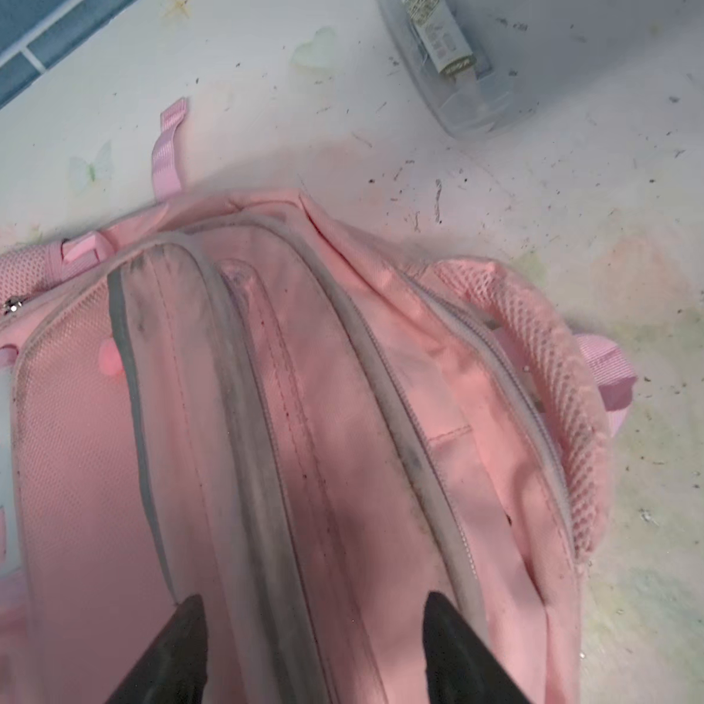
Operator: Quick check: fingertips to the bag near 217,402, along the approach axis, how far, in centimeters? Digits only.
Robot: 6.8
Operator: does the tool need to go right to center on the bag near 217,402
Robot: nope
